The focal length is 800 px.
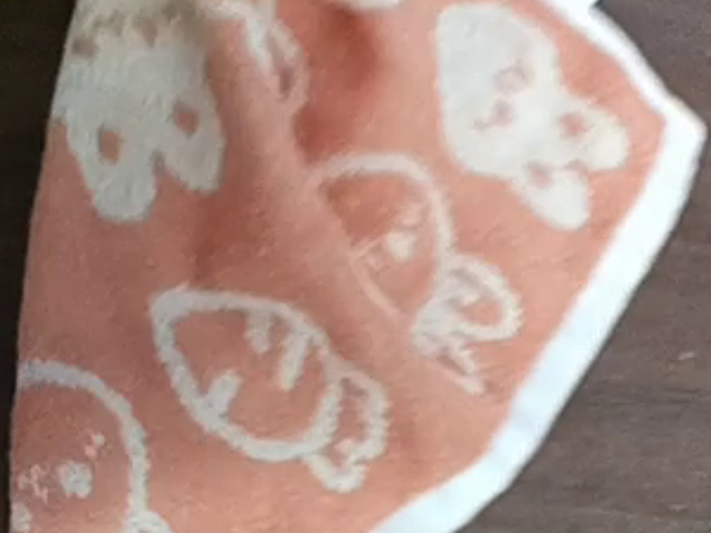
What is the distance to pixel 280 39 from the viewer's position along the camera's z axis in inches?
7.03

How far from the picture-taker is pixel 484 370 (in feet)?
0.629

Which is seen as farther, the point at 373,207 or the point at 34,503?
the point at 373,207

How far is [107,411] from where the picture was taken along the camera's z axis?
15.5 centimetres

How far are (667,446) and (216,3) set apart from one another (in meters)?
0.167

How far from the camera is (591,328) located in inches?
8.11

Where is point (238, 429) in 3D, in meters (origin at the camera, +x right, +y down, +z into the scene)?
(-0.025, 0.035, 0.166)

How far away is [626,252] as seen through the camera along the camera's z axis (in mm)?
212

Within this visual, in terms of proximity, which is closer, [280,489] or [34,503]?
[34,503]

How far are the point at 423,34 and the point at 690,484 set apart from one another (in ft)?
0.482

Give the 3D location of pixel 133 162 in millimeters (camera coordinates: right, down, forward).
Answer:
(-47, -23, 166)

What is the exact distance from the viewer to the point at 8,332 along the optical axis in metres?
0.161

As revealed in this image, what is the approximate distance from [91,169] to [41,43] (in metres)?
0.038

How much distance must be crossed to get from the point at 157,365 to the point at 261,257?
32 millimetres

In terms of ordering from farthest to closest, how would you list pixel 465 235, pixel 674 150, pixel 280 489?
1. pixel 674 150
2. pixel 465 235
3. pixel 280 489

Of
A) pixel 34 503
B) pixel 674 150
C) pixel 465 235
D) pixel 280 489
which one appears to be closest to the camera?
pixel 34 503

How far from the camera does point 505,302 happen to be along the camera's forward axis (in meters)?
0.197

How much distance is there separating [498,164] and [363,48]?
0.151ft

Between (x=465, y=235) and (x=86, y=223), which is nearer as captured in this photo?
(x=86, y=223)

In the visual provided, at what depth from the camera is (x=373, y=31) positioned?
7.05 inches

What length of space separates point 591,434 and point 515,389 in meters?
0.030

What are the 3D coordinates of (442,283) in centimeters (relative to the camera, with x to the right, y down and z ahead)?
(2.1, 0.4, 19.1)

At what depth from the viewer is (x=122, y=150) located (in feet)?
0.541
